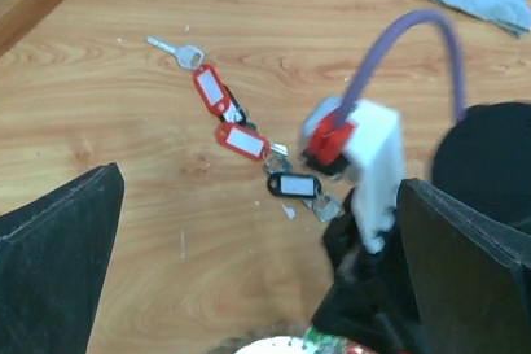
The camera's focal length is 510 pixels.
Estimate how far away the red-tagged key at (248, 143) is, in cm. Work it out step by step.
Physical size ≈ 4.5 cm
Edge pixels: (218, 129), (266, 151)
Apparent size = √((266 - 218)² + (151 - 129)²) = 53 px
Depth = focal length · physical size / apparent size = 510 · 4.5 / 53 = 43.3 cm
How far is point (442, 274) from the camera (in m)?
0.112
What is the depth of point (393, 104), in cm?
51.5
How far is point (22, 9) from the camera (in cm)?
38.2
